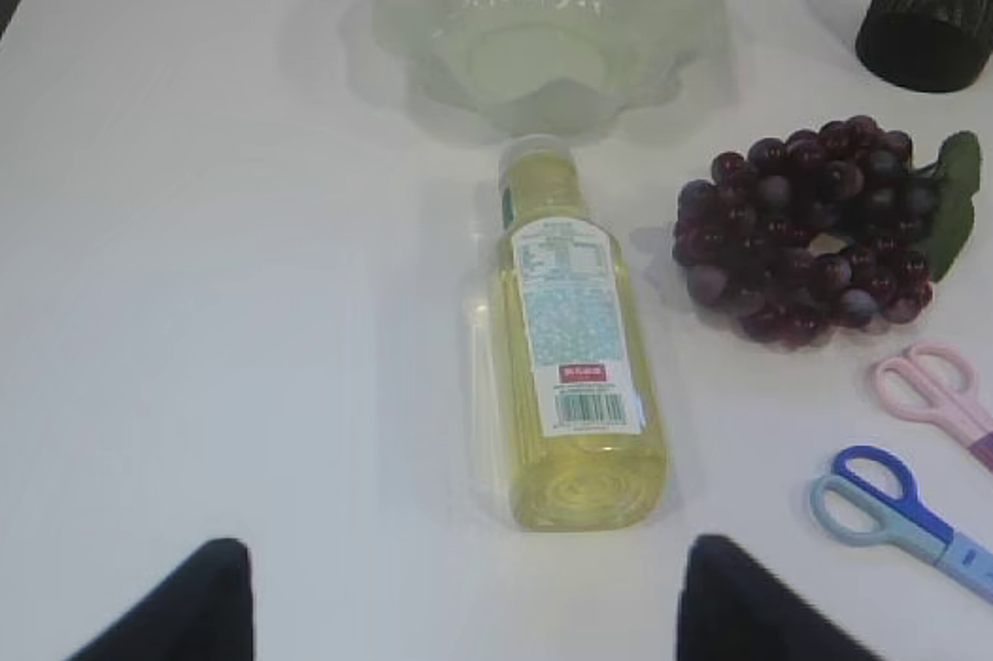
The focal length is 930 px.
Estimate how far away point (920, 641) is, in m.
0.360
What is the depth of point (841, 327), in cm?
45.9
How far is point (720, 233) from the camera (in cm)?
43.6
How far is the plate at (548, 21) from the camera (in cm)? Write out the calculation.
Physical span ≈ 21.1 cm
Opposite edges: (374, 36), (727, 36)
Span in pixels = 727 − 374 = 353 px
Depth = focal length × physical span ÷ span in pixels = 930 × 21.1 ÷ 353 = 55.6 cm
